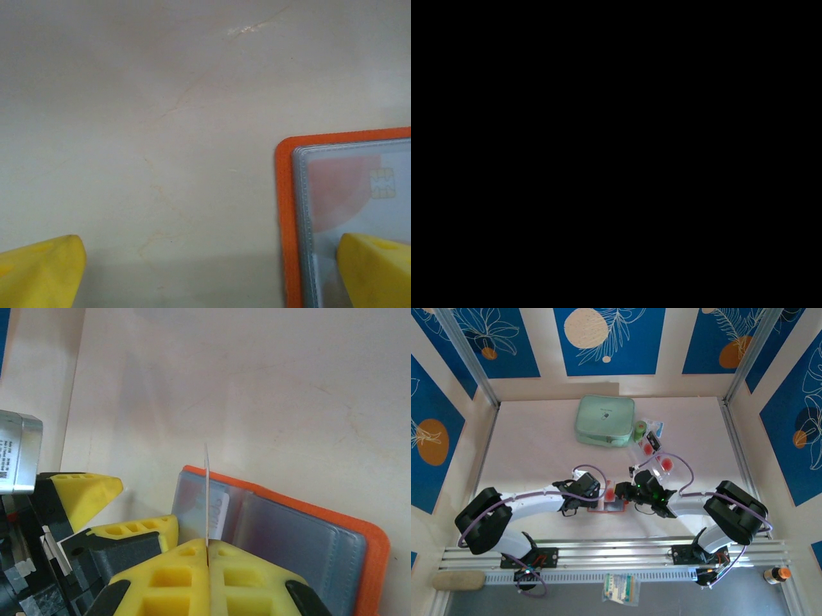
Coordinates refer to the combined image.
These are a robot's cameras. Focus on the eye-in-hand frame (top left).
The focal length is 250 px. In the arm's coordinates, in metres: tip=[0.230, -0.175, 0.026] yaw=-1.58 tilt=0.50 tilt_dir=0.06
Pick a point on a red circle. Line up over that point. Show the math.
Red circle: at (350, 186)
Going straight down, the gripper lands at: (211, 238)
Error right in the picture ≈ 0.056 m
Error up in the picture ≈ 0.021 m
Picture right, in the arm's axes = (cos(yaw), sin(yaw)) = (cos(-1.58), sin(-1.58)) = (-0.009, -1.000)
Picture up, in the arm's axes = (-sin(yaw), cos(yaw)) = (1.000, -0.009)
Move = error right × picture right + error up × picture up = 0.056 × (-0.009, -1.000) + 0.021 × (1.000, -0.009) = (0.020, -0.056) m
Target = tip + move = (0.230, -0.175) + (0.020, -0.056) = (0.250, -0.231) m
Distance to move = √(0.020² + (-0.056)²) = 0.059 m
Lined up before moving (within 0.02 m)? 0.059 ≥ 0.02, so no
